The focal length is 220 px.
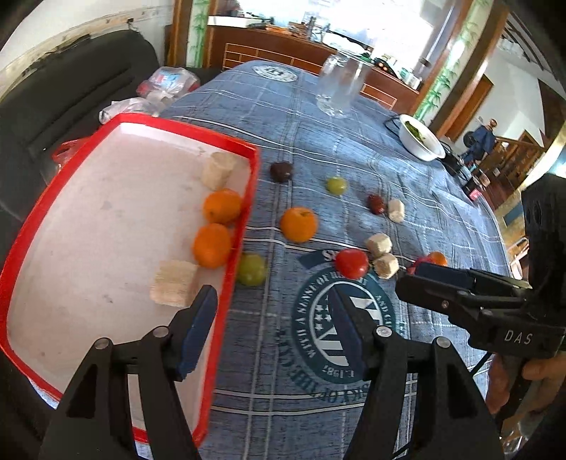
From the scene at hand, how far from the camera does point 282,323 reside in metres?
0.173

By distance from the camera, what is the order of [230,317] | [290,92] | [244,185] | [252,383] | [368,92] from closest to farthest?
[252,383] → [230,317] → [244,185] → [290,92] → [368,92]

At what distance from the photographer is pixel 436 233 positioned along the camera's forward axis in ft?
0.962

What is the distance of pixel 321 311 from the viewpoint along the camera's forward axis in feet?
0.617

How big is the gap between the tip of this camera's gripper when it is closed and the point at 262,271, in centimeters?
5.0

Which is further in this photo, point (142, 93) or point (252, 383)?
point (142, 93)

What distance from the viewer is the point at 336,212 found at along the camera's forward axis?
249mm

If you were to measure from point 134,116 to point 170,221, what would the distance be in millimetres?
161

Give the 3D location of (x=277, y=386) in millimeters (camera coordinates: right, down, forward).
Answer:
(4, 120, 140)

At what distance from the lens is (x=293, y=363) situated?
0.505 ft

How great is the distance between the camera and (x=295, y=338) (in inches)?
6.60

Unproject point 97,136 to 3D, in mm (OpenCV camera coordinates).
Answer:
(-207, -114, 177)

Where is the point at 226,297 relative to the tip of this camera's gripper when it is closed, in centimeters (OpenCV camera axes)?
(-3.2, 1.1, 1.7)

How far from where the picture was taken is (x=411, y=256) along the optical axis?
251mm

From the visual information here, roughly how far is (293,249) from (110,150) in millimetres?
249

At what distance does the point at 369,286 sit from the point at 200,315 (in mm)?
185

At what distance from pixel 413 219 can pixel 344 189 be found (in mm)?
136

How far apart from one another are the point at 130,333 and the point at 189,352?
0.322 ft

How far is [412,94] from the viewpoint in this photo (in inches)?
32.72

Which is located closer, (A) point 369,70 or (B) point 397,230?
(B) point 397,230

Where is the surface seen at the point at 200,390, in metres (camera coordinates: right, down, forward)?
(-0.051, 0.113, 0.119)

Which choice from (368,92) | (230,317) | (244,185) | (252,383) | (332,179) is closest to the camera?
(252,383)

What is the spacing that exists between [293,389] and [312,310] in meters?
0.073

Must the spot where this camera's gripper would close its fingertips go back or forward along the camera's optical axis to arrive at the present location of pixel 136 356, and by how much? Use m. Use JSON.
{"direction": "back", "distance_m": 0.070}

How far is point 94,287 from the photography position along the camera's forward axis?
13.0cm

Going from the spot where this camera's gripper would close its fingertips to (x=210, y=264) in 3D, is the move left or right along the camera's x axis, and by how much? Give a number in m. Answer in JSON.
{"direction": "left", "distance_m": 0.048}

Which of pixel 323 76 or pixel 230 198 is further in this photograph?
pixel 323 76
